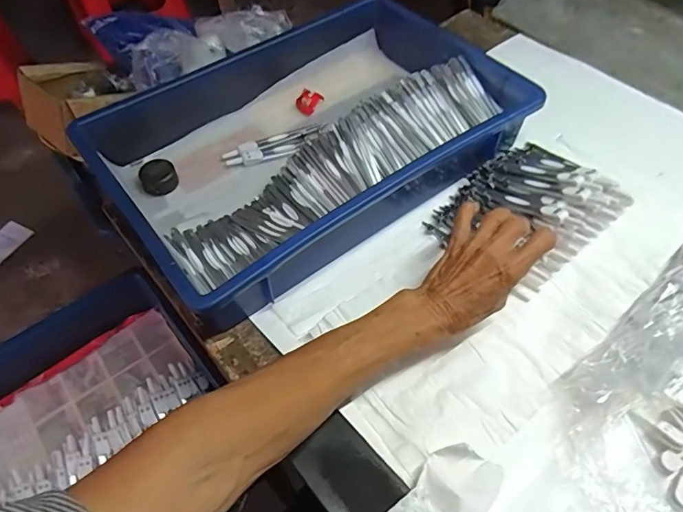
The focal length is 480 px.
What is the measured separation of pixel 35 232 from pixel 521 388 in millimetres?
1604

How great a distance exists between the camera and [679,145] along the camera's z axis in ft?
1.87

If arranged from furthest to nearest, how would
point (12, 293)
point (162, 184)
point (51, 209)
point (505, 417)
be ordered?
point (51, 209) > point (12, 293) > point (162, 184) > point (505, 417)

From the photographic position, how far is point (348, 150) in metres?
0.51

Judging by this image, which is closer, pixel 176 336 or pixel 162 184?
pixel 162 184

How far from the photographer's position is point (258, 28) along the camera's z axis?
63.4cm

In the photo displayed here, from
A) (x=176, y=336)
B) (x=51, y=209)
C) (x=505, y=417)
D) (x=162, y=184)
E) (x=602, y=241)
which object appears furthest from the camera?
(x=51, y=209)

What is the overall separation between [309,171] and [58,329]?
37.5cm

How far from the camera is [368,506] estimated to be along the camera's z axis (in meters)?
0.34

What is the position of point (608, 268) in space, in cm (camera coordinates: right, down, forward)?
(25.4, 1.3, 46.2)

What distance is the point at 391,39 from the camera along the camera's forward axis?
67.0 centimetres

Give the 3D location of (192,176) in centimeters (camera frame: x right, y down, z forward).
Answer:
(-17.2, -9.1, 56.3)

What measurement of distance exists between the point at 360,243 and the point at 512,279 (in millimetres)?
169

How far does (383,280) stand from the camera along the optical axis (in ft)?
1.55

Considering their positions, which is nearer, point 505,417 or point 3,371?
point 505,417

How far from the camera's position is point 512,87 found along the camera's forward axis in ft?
1.77

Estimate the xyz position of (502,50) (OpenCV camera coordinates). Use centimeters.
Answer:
(22.2, -28.2, 68.7)

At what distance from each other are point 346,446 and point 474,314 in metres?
0.14

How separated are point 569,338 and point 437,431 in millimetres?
150

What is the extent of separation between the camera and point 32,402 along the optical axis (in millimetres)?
590

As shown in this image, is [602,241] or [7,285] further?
[7,285]

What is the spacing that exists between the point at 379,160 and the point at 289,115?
0.17 m

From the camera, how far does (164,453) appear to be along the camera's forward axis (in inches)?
9.76
